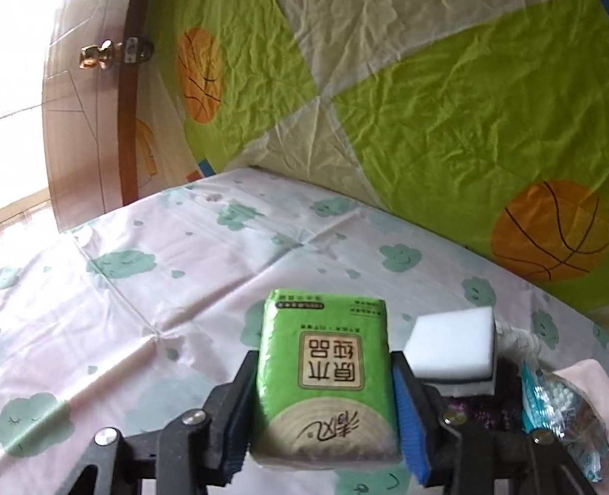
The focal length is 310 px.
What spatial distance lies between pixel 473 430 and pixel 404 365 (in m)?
0.039

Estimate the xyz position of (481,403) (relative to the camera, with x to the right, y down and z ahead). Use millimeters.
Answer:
(105, 91, 144)

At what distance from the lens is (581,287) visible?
0.269 meters

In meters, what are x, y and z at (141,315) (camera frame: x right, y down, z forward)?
(-0.117, 0.045, 0.195)

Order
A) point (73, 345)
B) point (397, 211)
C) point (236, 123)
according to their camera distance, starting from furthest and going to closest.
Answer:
point (236, 123) → point (397, 211) → point (73, 345)

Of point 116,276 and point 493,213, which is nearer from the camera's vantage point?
point 116,276

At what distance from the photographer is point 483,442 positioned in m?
0.056

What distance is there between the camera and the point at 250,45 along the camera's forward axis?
14.46 inches

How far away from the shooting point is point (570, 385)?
12.7cm

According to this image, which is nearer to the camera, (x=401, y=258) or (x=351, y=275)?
(x=351, y=275)

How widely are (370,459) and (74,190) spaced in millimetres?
1009

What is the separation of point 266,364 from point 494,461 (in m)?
0.077

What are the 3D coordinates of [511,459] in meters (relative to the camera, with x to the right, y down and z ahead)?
(0.053, 0.054, 0.052)

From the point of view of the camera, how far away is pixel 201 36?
0.397m

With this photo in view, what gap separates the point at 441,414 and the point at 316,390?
4.0 centimetres

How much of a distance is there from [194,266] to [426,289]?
216 millimetres

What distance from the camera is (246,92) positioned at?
40.6 centimetres

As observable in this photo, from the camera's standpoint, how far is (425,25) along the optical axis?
24.9 cm

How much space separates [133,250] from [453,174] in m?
0.338

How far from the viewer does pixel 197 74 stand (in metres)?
0.436

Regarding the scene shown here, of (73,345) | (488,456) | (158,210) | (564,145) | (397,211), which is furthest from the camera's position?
(397,211)

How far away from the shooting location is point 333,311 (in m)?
0.113

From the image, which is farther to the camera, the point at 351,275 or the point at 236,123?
the point at 236,123
